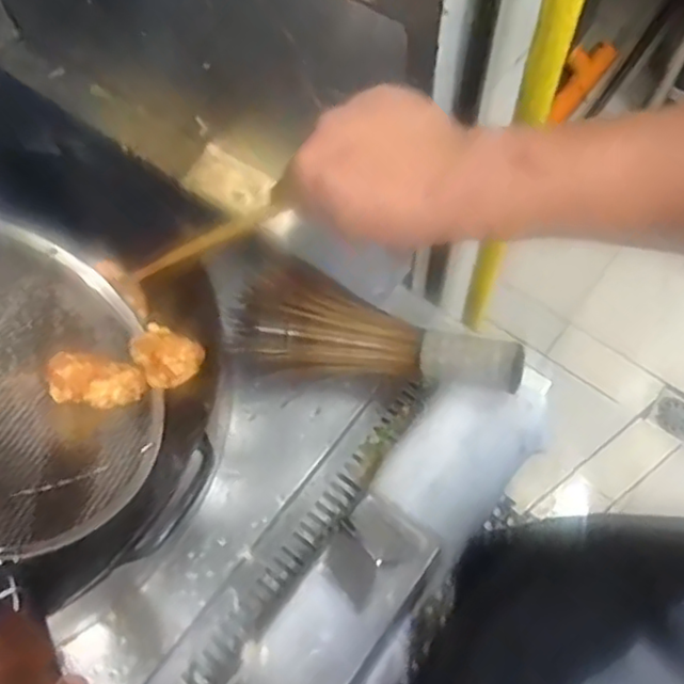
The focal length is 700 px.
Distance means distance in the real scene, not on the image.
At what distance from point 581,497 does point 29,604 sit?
1242mm

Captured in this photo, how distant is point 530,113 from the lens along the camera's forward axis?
568mm

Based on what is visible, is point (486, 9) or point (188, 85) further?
point (188, 85)

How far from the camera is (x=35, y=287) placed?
2.003 feet

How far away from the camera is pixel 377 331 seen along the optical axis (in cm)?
68.5

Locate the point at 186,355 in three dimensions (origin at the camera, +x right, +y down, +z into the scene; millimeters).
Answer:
(-128, 11, 581)

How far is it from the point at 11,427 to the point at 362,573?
0.31 meters

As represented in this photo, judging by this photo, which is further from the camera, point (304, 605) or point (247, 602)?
point (247, 602)

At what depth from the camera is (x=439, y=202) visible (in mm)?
346

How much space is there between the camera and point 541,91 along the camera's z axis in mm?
544

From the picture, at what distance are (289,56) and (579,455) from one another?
1199 millimetres

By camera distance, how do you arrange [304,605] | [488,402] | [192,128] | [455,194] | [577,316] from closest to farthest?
[455,194]
[304,605]
[488,402]
[192,128]
[577,316]

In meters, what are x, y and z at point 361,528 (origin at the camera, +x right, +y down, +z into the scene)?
(0.017, 0.159, 0.594)

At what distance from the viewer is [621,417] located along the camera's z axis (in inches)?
60.37

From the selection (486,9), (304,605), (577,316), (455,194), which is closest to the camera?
(455,194)

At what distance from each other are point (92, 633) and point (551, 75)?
25.09 inches

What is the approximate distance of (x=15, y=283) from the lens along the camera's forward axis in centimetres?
60.3

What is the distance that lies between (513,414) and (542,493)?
88.4 cm

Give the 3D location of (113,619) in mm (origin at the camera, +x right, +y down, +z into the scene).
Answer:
(-216, 264, 672)

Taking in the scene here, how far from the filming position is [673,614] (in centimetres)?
27.5

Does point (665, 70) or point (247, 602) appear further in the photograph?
point (665, 70)

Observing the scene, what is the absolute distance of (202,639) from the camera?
2.144 feet

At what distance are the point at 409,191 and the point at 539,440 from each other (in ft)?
1.25
